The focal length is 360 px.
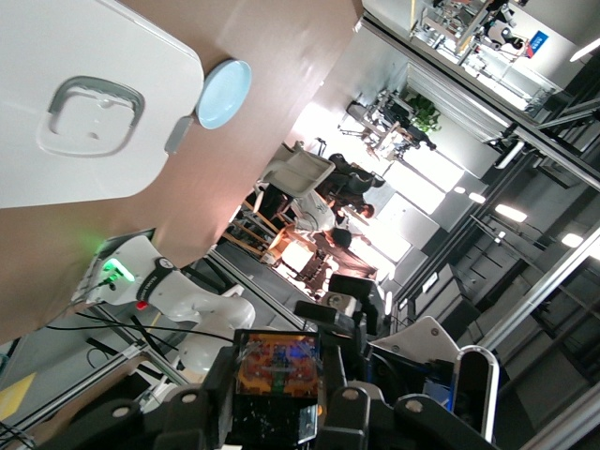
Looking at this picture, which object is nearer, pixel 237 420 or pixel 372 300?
pixel 237 420

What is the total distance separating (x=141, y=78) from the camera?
0.415 m

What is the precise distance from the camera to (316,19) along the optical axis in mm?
1059

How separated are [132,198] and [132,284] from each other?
0.222 metres

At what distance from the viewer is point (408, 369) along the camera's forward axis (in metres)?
0.265

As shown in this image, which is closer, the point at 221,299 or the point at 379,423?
the point at 379,423

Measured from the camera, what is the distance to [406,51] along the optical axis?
4.327ft

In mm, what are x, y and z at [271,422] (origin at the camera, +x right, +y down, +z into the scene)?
(-13, 79, 148)

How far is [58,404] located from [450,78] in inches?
72.35

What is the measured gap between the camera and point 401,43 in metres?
1.311

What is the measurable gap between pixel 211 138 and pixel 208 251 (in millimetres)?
768

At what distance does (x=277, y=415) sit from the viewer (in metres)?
0.148

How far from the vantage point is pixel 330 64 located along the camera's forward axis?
1.411m

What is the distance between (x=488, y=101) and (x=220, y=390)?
1371mm

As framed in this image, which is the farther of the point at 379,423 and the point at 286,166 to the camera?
the point at 286,166

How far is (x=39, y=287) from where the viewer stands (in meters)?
0.772

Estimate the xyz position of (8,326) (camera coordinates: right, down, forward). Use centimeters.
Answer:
(-62.6, 20.8, 76.7)
